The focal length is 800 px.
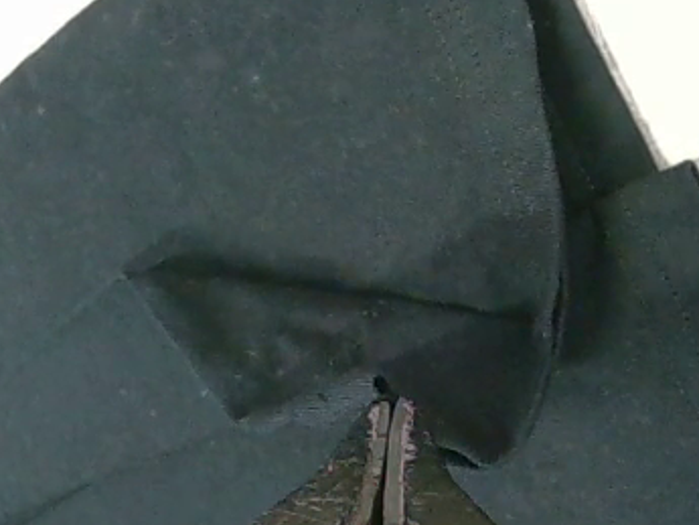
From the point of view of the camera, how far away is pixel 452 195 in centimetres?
18.0

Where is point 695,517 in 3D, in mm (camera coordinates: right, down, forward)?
(76, 56, 166)

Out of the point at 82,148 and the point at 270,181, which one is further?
the point at 82,148

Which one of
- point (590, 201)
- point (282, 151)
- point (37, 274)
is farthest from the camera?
point (37, 274)

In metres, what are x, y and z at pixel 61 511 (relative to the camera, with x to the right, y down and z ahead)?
(-0.101, 0.088, 0.284)

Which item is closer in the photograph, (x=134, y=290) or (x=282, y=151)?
(x=282, y=151)

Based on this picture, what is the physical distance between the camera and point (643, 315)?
0.538ft

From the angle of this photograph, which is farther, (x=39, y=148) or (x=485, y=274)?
(x=39, y=148)

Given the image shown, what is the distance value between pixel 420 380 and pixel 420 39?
0.078m

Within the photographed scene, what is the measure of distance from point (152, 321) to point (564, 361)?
4.79 inches

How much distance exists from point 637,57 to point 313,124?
7.6 centimetres

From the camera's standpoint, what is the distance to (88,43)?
22.6cm

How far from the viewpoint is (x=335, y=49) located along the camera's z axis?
18.7 cm

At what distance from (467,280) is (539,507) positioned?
0.058 m

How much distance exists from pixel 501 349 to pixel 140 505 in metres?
0.147

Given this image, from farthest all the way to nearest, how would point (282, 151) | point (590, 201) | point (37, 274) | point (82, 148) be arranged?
point (37, 274) → point (82, 148) → point (282, 151) → point (590, 201)

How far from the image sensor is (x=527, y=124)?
0.168m

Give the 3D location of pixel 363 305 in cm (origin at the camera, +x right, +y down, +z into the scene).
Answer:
(0.4, 1.1, 19.5)

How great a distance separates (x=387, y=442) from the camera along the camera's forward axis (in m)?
0.119

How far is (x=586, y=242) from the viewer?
0.549ft

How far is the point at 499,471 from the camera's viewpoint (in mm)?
188

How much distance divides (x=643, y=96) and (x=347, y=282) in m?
0.081

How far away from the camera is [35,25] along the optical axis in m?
0.242
